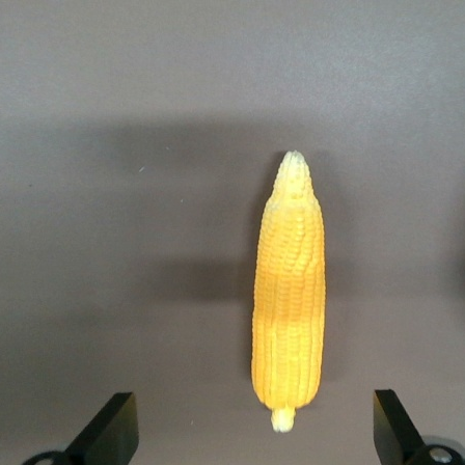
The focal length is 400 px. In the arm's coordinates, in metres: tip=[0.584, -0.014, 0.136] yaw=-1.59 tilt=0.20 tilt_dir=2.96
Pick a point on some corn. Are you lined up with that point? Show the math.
Corn: pixel (291, 282)
Where the gripper would land: (269, 294)
Gap right in the image ~ 0.014 m
Gap up in the image ~ 0.008 m
Image right, in the arm's axes = (cos(yaw), sin(yaw)) = (cos(-1.59), sin(-1.59)) = (-0.019, -1.000)
Image up, in the arm's axes = (-sin(yaw), cos(yaw)) = (1.000, -0.019)
Move = gap right * image right + gap up * image up = 0.014 * (-0.019, -1.000) + 0.008 * (1.000, -0.019) = (0.008, -0.014) m
Goal = tip + move = (0.584, -0.014) + (0.008, -0.014) = (0.592, -0.028) m
Distance to move = sqrt(0.008**2 + (-0.014)**2) = 0.016 m
Lined up (within 0.02 m)? 0.016 < 0.02, so yes
